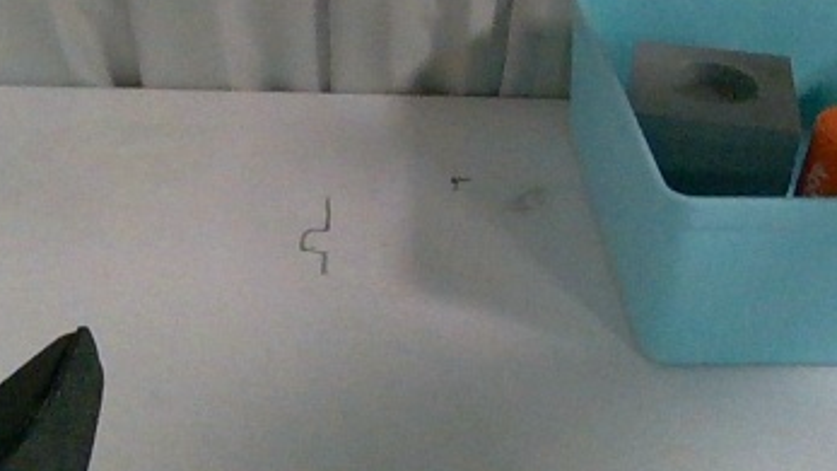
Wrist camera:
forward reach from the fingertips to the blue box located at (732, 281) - 259 mm
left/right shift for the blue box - right by 145 mm
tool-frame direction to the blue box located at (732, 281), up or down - down
